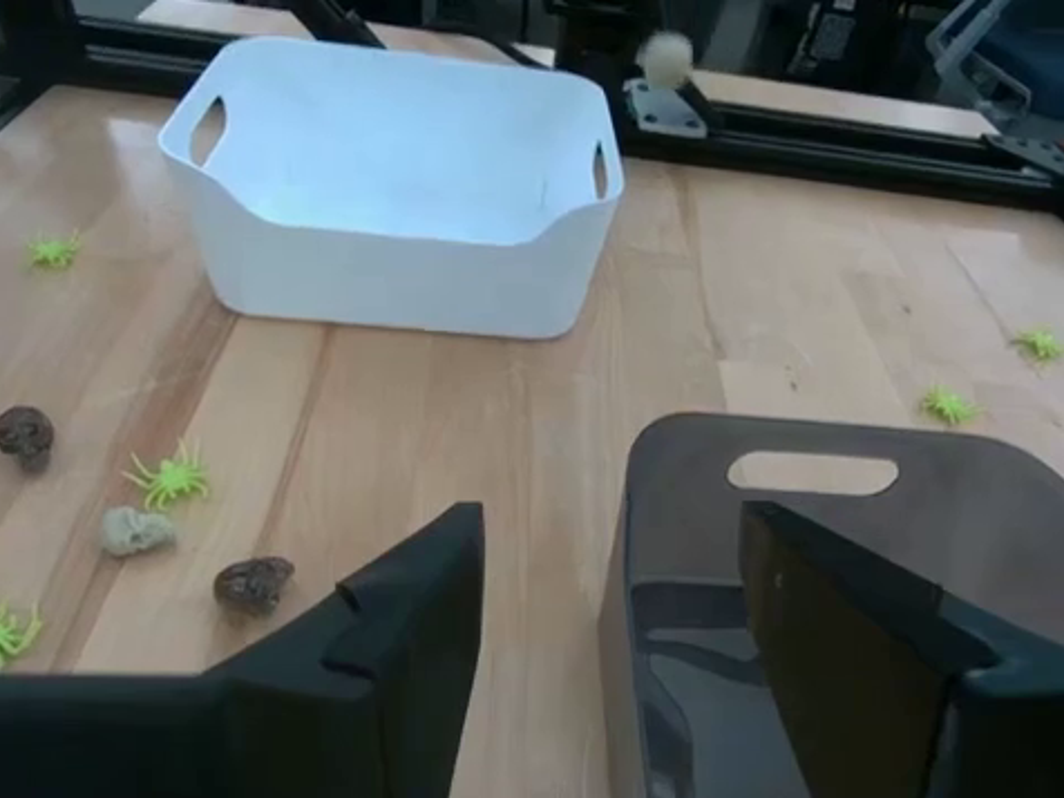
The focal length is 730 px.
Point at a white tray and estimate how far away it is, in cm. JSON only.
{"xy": [401, 209], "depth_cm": 42.2}
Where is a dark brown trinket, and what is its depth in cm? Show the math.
Pixel: (23, 428)
Endpoints: (11, 455), (44, 414)
Size in pixels = √((44 − 11)² + (455 − 414)²) = 53 px
Real size ≈ 1.9 cm
Distance from the camera = focal length × real size ÷ size in pixels = 730 × 1.9 ÷ 53 = 26.2 cm
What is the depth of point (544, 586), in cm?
26.6
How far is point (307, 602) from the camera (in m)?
0.250
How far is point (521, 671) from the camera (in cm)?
24.2
